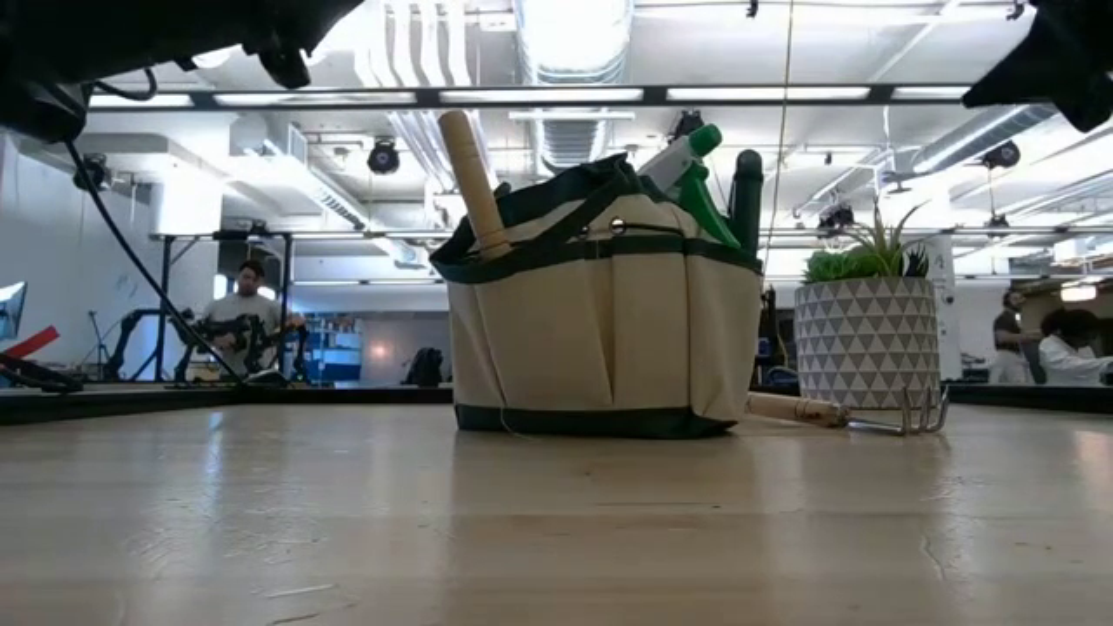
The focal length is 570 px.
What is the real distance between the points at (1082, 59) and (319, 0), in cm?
55.9
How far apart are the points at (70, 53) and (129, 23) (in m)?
0.038
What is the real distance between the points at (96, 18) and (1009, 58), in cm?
64.7
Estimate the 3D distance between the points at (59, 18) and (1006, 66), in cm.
66.3
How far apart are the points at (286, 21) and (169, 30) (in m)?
0.079
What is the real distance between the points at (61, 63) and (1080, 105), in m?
0.778
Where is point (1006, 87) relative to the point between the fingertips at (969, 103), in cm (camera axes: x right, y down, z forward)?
1.2, -0.4, -2.4
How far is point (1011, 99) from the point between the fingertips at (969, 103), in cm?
2.8
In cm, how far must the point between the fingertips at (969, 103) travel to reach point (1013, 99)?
2.9
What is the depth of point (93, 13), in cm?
32.7
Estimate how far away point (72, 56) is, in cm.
33.4
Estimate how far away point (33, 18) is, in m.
0.320
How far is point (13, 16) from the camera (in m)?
0.320
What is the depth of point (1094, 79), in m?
0.464
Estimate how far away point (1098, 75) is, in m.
0.459
